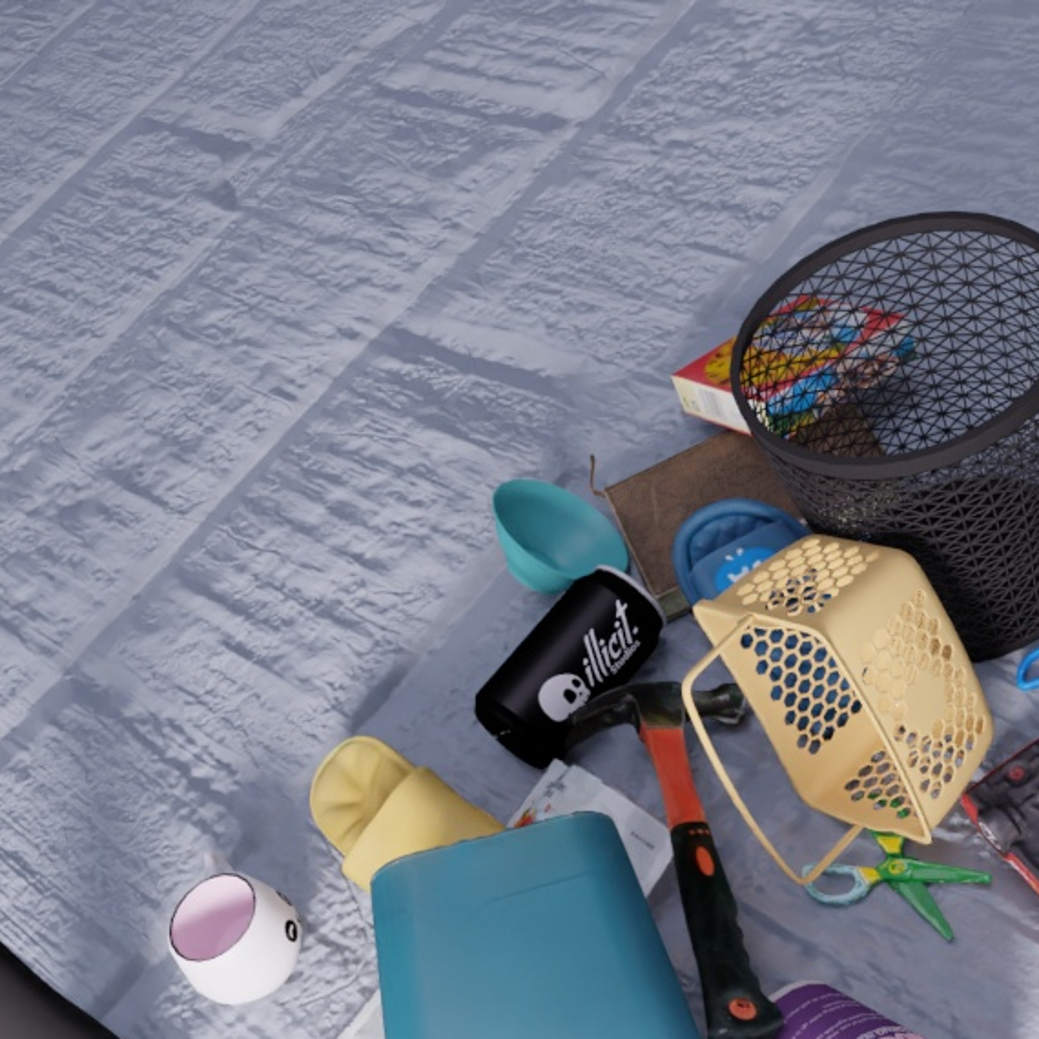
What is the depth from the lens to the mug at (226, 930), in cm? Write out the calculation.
Opposite edges: (232, 870), (232, 1006)
Actual span across the view ~ 9.9 cm
Span in the image = 1006 - 870 = 136 px
Focal length ~ 1670 px
Depth = focal length * actual span / span in the image = 1670 * 9.9 / 136 = 121.6 cm
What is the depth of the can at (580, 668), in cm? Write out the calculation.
Opposite edges: (640, 586), (502, 746)
Actual span across the view ~ 15.8 cm
Span in the image = sqrt((640 - 502)**2 + (746 - 586)**2) = 211 px
Depth = focal length * actual span / span in the image = 1670 * 15.8 / 211 = 125.1 cm
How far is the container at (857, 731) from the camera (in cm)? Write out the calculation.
Opposite edges: (782, 549), (923, 844)
Actual span across the view ~ 20.7 cm
Span in the image = sqrt((923 - 782)**2 + (844 - 549)**2) = 327 px
Depth = focal length * actual span / span in the image = 1670 * 20.7 / 327 = 105.7 cm
